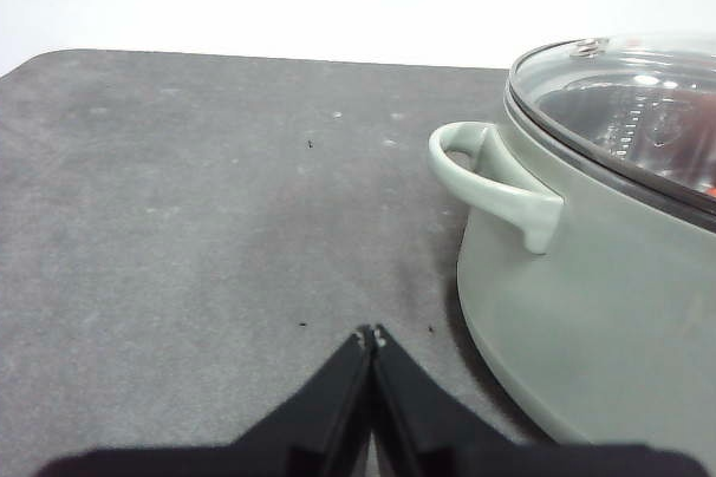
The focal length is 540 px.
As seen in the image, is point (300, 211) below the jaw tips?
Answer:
No.
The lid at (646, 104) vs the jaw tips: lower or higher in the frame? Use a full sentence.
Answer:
The lid at (646, 104) is higher in the frame.
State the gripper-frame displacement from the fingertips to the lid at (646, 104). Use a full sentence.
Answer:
To land the fingertips on the lid at (646, 104), translate the gripper 16.3 cm right, 3.2 cm up and 21.0 cm forward.
